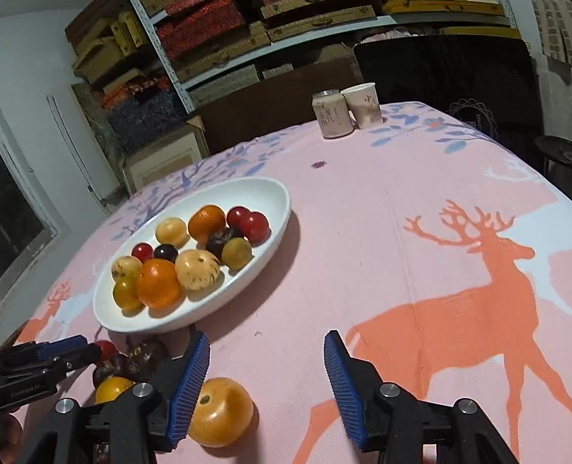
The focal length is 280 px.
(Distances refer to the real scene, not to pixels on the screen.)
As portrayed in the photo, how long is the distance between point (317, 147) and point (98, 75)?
1.738 meters

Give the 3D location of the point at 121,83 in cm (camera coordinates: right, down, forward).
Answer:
(-104.8, -102.8, 139.8)

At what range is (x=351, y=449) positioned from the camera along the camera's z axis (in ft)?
0.343

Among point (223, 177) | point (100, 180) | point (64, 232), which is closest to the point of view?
point (223, 177)

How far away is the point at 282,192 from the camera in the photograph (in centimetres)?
29.6

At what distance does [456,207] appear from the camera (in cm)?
22.9

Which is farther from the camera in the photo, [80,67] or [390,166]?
[80,67]

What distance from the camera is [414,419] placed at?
0.058 meters

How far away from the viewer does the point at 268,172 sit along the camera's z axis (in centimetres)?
47.0

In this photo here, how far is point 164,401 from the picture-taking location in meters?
0.066

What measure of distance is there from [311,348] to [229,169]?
47.3 centimetres

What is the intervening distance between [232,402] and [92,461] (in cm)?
9.1

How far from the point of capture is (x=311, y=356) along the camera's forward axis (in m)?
0.163

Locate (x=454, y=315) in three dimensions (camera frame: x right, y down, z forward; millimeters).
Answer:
(110, 50, 148)

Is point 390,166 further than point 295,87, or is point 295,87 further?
point 295,87

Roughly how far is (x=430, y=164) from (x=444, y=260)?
172 millimetres

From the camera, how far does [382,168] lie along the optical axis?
13.56 inches

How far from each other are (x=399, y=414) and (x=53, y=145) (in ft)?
5.997

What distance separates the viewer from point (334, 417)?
0.405 feet

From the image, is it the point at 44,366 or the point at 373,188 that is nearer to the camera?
the point at 44,366

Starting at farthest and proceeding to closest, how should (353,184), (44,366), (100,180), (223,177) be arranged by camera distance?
(100,180) > (223,177) > (353,184) > (44,366)

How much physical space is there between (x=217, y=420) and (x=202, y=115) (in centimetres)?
152.3

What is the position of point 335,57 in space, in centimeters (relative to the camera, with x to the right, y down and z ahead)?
(25.4, -87.3, 116.2)
